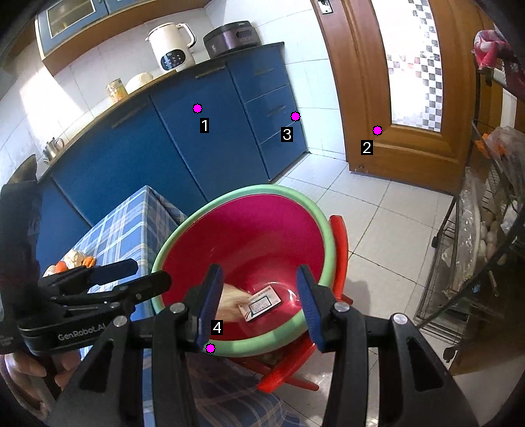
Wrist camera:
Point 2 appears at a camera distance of 0.773 m.
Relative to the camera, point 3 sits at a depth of 1.122 m.
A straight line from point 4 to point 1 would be 0.824 m long.
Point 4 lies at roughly 0.162 m from the camera.
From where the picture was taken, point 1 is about 0.712 m away.
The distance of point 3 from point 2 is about 0.527 m.
